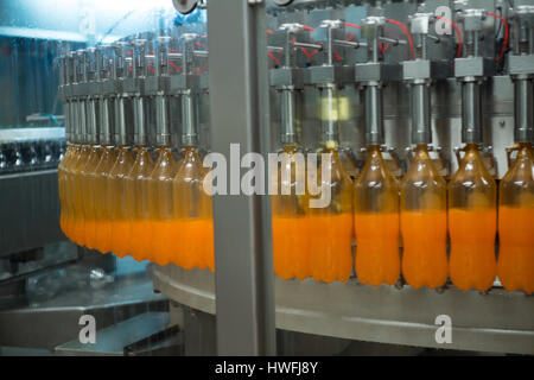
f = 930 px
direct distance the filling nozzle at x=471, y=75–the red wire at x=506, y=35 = 15cm
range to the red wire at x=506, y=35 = 194cm
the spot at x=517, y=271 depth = 188cm
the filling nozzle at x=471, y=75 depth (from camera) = 187cm
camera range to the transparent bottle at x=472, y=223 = 189cm
